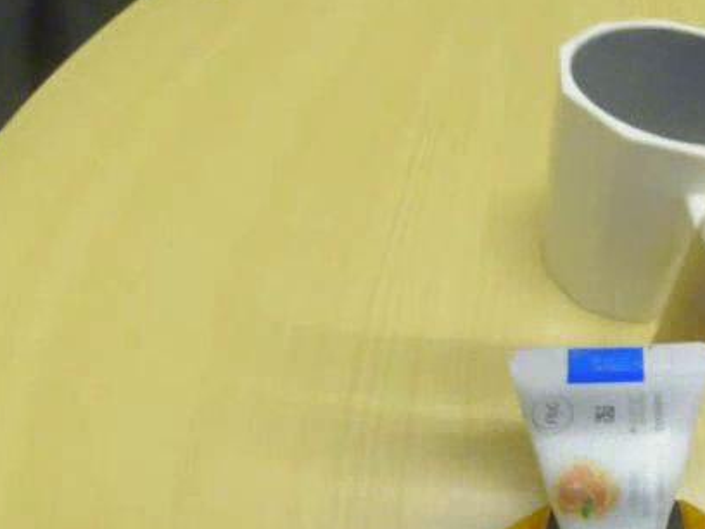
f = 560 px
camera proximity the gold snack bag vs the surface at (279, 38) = Not in view.
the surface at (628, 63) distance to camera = 18.3 cm.
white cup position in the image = (660, 161)
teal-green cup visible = No.
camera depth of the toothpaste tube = 10.2 cm.
